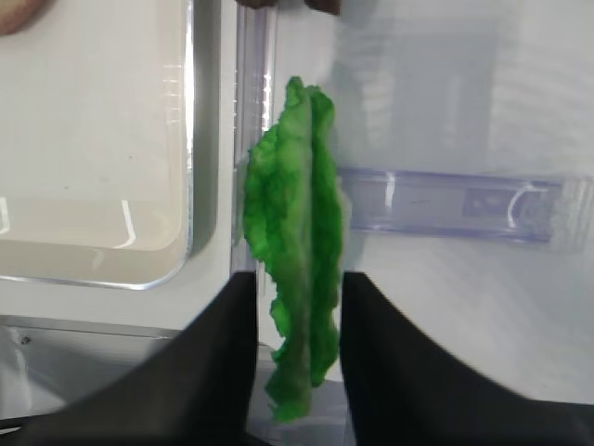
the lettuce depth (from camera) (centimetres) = 12
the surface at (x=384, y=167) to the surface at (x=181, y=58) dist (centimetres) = 12
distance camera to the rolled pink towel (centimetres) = not in view
